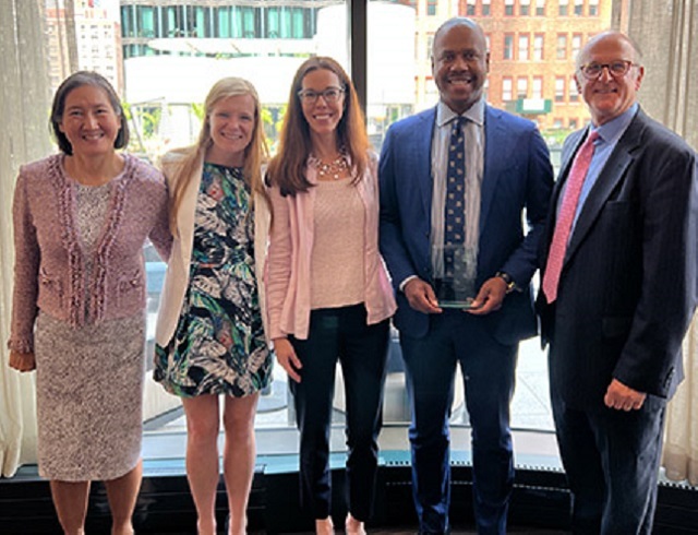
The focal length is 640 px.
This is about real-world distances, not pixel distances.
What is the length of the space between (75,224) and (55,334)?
32 centimetres

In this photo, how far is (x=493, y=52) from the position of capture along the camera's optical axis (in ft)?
7.93

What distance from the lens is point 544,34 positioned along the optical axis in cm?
238

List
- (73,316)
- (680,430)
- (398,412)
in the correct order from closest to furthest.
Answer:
(73,316) → (680,430) → (398,412)

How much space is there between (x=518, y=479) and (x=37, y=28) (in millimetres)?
2290

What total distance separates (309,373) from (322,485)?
1.24 ft

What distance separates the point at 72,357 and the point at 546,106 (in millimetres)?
1859

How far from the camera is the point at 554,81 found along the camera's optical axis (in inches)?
94.8

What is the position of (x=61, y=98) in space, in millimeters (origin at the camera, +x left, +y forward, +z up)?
(789, 1763, 462)

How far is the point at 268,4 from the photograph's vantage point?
2.39 meters

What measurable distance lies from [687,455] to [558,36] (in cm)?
156

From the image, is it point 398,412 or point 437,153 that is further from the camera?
point 398,412

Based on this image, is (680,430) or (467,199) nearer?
(467,199)

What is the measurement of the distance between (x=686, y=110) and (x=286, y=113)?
127 cm

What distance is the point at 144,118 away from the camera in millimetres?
2393

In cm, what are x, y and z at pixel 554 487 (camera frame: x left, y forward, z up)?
(-75, 235, -80)

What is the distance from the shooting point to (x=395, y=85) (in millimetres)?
2451

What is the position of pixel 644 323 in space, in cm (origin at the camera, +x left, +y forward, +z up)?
(-68, 148, -13)

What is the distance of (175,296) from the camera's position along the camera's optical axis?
6.05 ft

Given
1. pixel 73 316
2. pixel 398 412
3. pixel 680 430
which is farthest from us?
pixel 398 412

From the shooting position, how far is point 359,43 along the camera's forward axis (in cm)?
235

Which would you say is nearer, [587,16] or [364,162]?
[364,162]

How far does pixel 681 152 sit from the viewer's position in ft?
4.77
